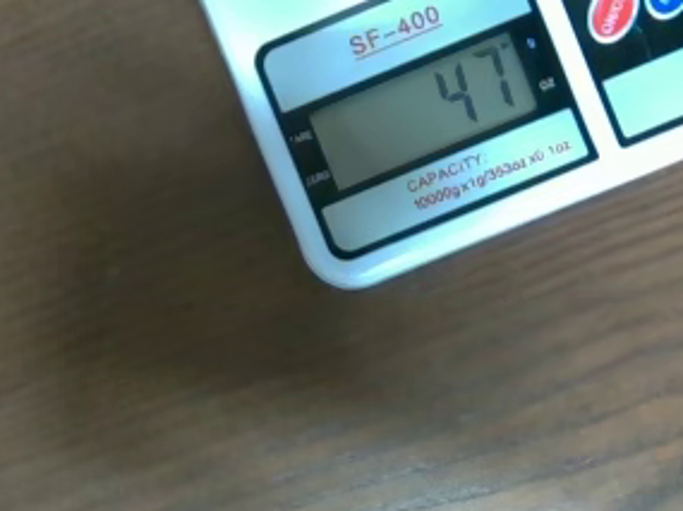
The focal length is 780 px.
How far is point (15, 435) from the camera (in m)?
0.20
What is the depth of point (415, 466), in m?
0.20
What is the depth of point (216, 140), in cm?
20.5
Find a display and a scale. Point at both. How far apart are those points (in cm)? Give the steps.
Display: pixel (446, 101), depth ≈ 18.4 cm
Scale: pixel (490, 63), depth ≈ 18.4 cm
Difference across the image ≈ 1.4 cm
Depth difference = 18.4 − 18.4 = 0.0 cm
Straight-line distance = √(difference across the image² + depth difference²) = √(1.4² + 0.0²) = 1.4 cm
